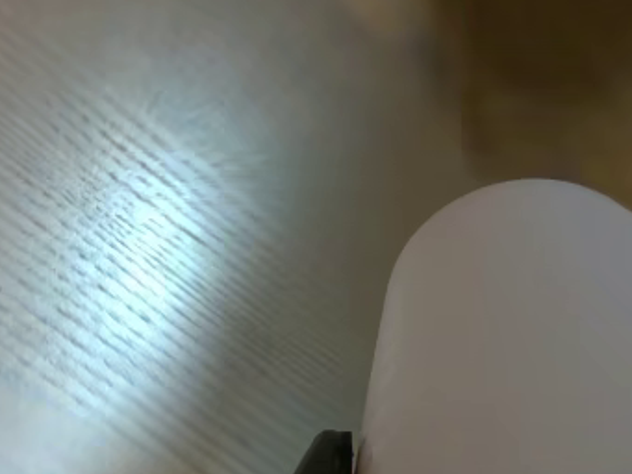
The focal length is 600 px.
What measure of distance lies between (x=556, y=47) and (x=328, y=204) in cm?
8.7

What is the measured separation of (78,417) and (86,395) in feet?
0.038

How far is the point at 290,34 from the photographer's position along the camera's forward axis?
182mm

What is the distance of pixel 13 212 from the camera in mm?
206

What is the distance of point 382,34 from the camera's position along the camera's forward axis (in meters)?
0.182

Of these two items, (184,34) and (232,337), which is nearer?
(184,34)

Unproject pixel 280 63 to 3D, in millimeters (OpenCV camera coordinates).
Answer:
(-11, -53, 186)

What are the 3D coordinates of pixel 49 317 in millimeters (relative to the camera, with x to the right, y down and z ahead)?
(-96, 29, 221)

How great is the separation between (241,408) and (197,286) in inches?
2.17

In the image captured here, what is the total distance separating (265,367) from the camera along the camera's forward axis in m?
0.228

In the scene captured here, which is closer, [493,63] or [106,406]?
[493,63]

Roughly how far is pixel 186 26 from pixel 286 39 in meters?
0.030

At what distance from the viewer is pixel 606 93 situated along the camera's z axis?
0.186 m

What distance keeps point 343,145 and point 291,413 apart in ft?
0.358

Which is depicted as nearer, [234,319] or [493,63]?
[493,63]

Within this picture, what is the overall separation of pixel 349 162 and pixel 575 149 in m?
0.074

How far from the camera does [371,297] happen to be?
216mm

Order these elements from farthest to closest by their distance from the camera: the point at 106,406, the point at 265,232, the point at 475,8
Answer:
the point at 106,406 → the point at 265,232 → the point at 475,8

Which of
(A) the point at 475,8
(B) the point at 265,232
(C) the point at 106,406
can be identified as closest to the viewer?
(A) the point at 475,8

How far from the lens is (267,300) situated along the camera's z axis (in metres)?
0.217

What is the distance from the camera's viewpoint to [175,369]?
9.01 inches

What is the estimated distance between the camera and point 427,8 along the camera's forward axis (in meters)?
0.179

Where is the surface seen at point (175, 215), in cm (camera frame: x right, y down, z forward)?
(-4.7, -0.7, 20.5)
